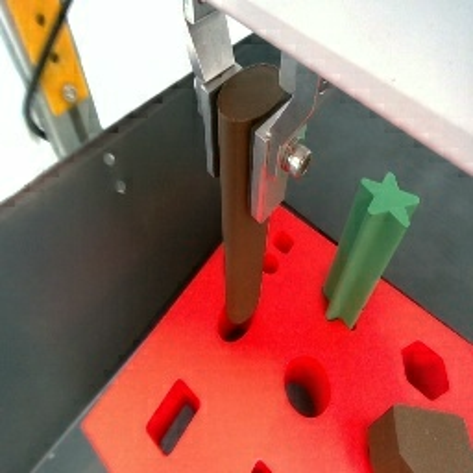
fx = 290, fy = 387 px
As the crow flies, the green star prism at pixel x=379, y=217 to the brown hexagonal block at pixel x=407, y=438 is 94 mm.
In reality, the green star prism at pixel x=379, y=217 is 35 mm wide.
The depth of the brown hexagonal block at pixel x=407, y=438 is 157 mm.
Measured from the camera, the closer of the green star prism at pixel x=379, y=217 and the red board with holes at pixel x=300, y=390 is the green star prism.
